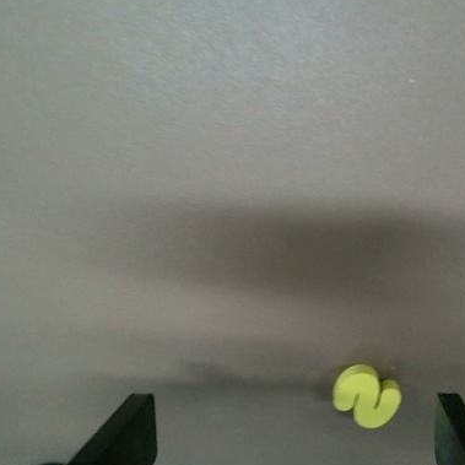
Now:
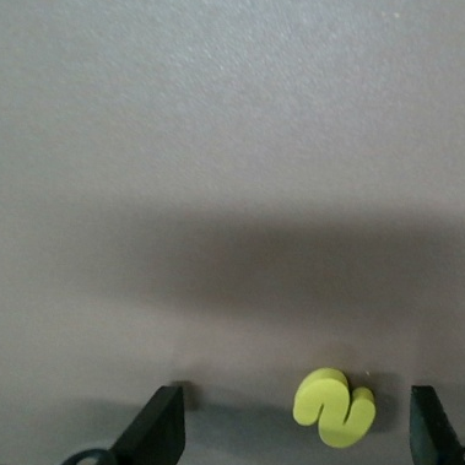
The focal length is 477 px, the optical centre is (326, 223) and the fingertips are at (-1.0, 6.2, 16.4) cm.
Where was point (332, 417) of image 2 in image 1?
[365, 404]
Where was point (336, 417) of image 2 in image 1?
[369, 404]
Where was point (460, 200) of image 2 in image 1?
out of view
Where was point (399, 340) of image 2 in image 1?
[416, 337]
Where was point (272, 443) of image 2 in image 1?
[307, 418]
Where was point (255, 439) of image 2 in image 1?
[289, 415]
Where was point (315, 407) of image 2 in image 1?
[352, 397]
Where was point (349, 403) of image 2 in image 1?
[379, 392]
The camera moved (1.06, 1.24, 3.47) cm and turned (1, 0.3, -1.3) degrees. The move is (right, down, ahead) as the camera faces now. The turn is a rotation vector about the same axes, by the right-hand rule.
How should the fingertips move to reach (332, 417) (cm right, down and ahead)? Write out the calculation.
Same point in image 1: (365, 404)
Lens distortion: small
Corrected for the turn = (365, 404) rotated by (-1, -0.3, 1.3) degrees = (359, 414)
Parallax in x = 359 - 332 = 27 px
Pixels from centre = 359 - 326 = 33 px
Depth = (focal length * move right - pixels from centre * move ahead) / parallax = (477 * 1.06 - 33 * 3.47) / 27 = (505.62 - 114.51) / 27 = 391.11 / 27 = 14.5 cm
Right of the camera = (x - centre x) * depth / focal length = (332 - 326) * 14.5 / 477 = 0.2 cm
Down from the camera = (y - centre y) * depth / focal length = (417 - 223) * 14.5 / 477 = 5.9 cm
Offset = (right, down, depth) - fingertips = (0.2, 5.9, 14.5) - (-1.0, 6.2, 16.4) = (1.2, -0.3, -1.9) cm
Between the fingers? yes
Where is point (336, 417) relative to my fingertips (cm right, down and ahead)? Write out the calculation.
Same point in image 1: (369, 404)
Lens distortion: small
Corrected for the turn = (369, 404) rotated by (-1, -0.3, 1.3) degrees = (363, 414)
Parallax in x = 363 - 336 = 27 px
Pixels from centre = 363 - 326 = 37 px
Depth = (focal length * move right - pixels from centre * move ahead) / parallax = (477 * 1.06 - 37 * 3.47) / 27 = (505.62 - 128.39) / 27 = 377.23 / 27 = 14.0 cm
Right of the camera = (x - centre x) * depth / focal length = (336 - 326) * 14.0 / 477 = 0.3 cm
Down from the camera = (y - centre y) * depth / focal length = (417 - 223) * 14.0 / 477 = 5.7 cm
Offset = (right, down, depth) - fingertips = (0.3, 5.7, 14.0) - (-1.0, 6.2, 16.4) = (1.3, -0.5, -2.4) cm
Between the fingers? yes
